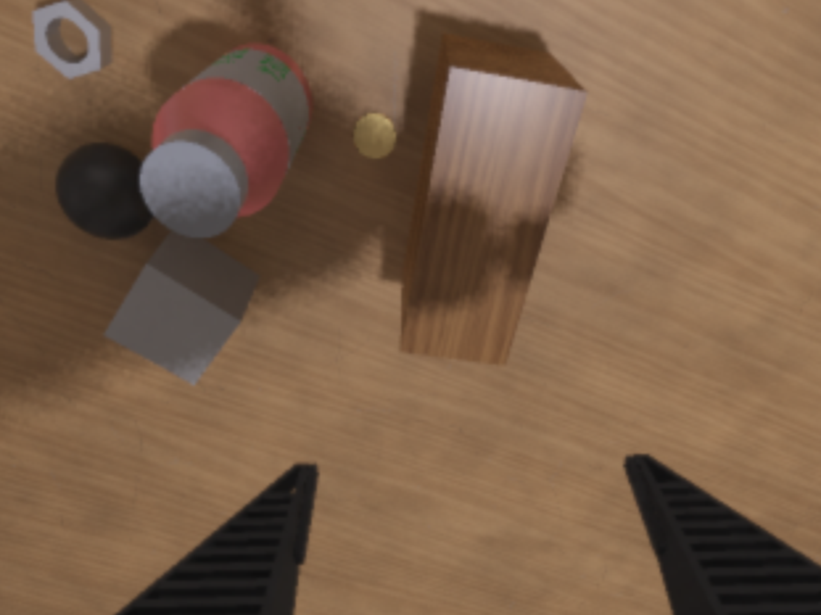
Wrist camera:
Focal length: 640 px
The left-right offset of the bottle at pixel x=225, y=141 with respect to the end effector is 7 centimetres left.
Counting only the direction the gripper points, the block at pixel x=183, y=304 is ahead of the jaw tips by 14 centimetres.
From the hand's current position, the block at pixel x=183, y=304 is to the left.
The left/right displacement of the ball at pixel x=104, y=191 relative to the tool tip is 15 centimetres left.
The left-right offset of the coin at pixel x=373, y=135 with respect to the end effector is 3 centimetres left.
